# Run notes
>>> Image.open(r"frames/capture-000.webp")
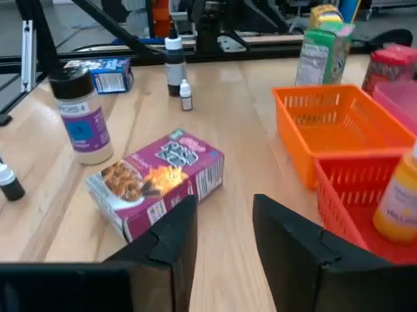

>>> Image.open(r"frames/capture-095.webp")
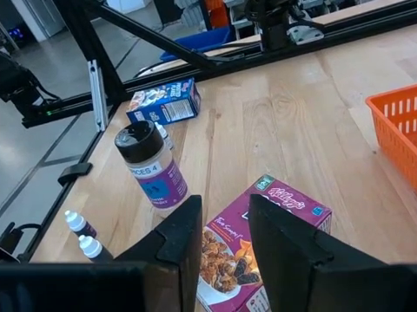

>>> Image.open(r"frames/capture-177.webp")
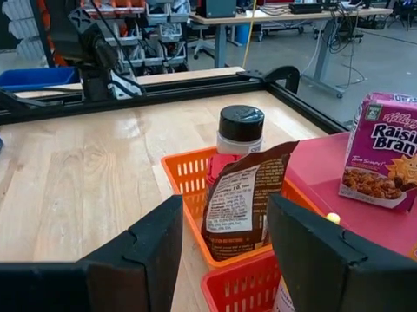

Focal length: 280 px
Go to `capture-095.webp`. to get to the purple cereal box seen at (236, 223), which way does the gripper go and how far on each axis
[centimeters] right by 2.3 cm, down by 8.2 cm and forward by 10.9 cm
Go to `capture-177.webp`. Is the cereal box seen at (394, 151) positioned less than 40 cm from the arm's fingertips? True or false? true
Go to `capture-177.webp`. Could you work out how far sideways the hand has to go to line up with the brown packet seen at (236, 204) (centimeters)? right by 2.2 cm
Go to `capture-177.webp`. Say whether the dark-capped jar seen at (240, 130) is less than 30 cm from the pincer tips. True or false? true
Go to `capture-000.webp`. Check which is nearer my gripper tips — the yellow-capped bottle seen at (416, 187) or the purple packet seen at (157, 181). the purple packet
